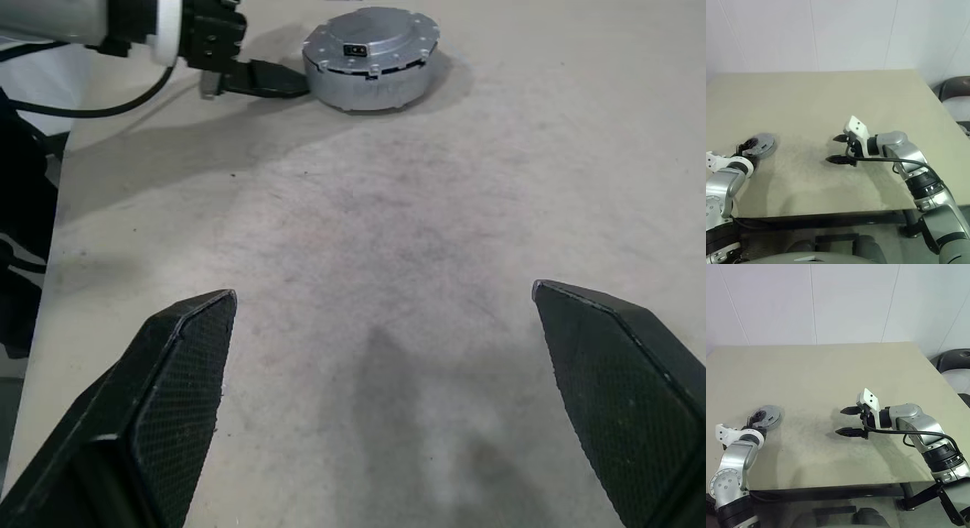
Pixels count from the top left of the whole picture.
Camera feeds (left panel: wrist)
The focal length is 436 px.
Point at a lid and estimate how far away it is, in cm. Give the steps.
Location: (380, 27)
Edge pixels: (308, 36), (437, 44)
Size in pixels = √((437 - 308)² + (44 - 36)²) = 129 px
True size ≈ 9.0 cm
Distance = focal length · true size / size in pixels = 436 · 9.0 / 129 = 30.4 cm
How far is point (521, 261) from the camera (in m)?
0.211
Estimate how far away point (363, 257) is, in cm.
22.3
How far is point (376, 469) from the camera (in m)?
0.158
